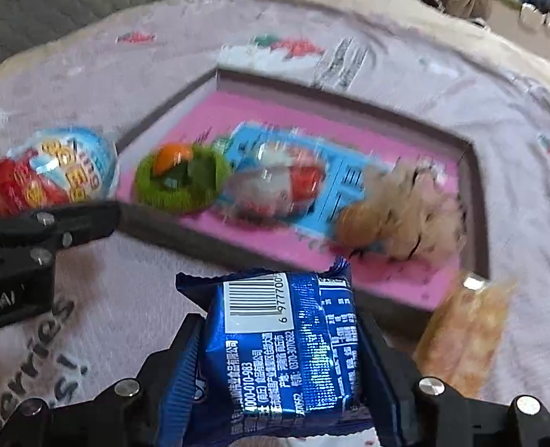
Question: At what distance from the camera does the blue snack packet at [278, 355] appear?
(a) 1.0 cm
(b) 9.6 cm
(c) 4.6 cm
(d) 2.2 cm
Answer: b

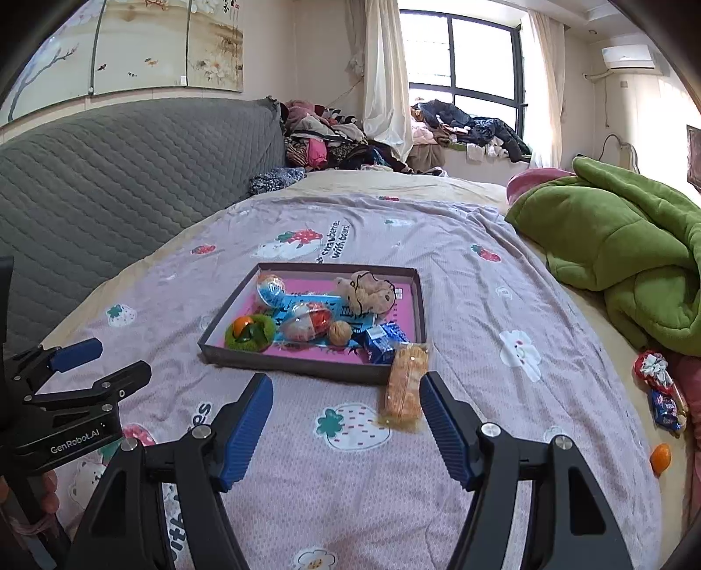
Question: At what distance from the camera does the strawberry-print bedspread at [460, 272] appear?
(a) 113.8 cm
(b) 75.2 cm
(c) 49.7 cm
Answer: c

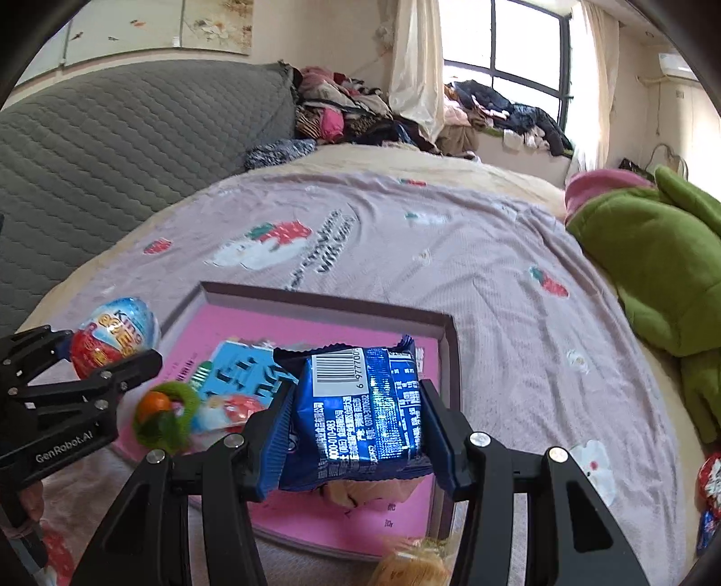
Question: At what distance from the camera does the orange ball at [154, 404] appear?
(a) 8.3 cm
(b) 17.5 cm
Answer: b

